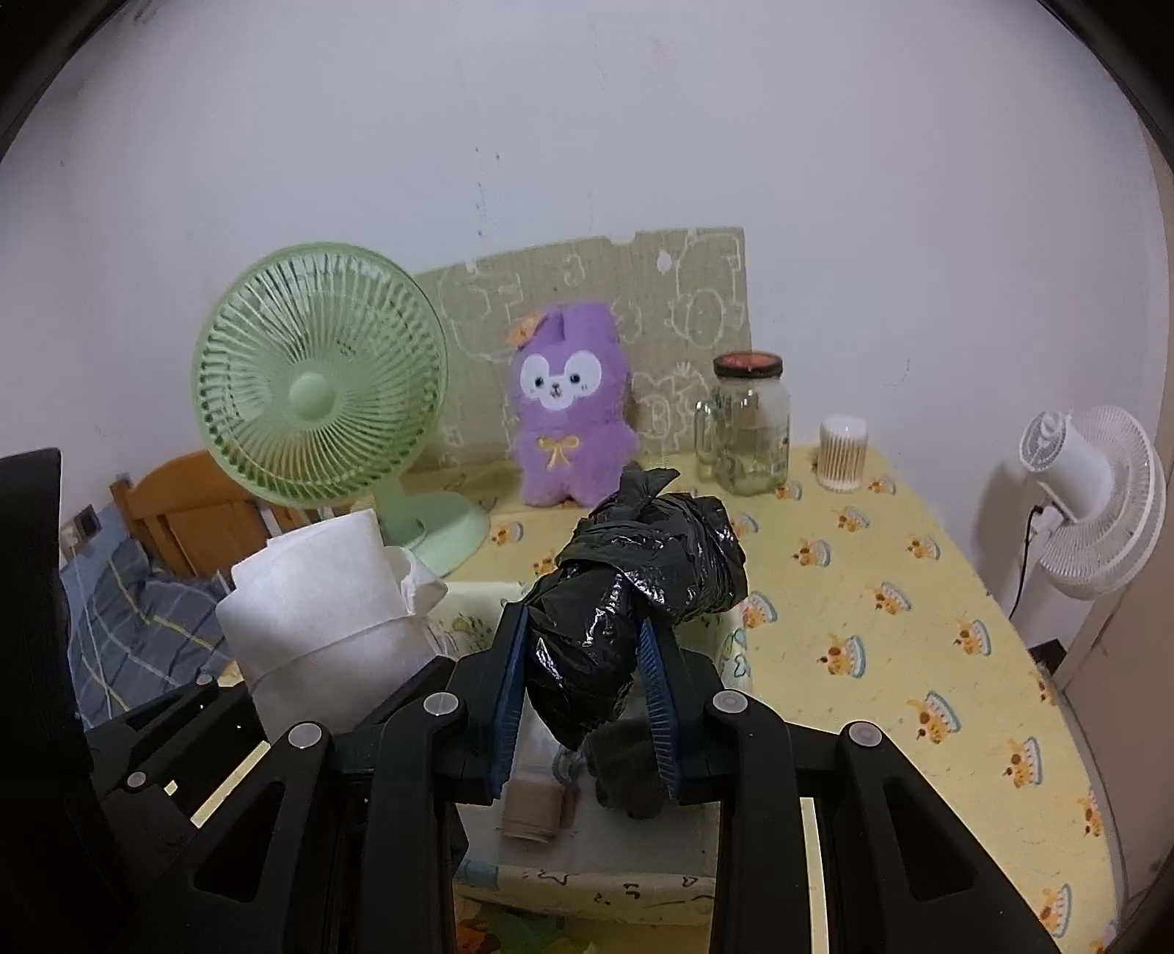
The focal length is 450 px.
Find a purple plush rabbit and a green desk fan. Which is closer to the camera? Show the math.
Purple plush rabbit: pixel (569, 372), depth ≈ 45.5 cm
Green desk fan: pixel (320, 369), depth ≈ 27.0 cm
Compare the depths: 27.0 < 45.5
Closer: green desk fan
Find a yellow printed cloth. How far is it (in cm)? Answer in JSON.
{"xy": [866, 614], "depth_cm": 28.6}
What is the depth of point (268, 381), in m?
0.27
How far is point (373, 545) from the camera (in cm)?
13.4
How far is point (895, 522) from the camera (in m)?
0.37
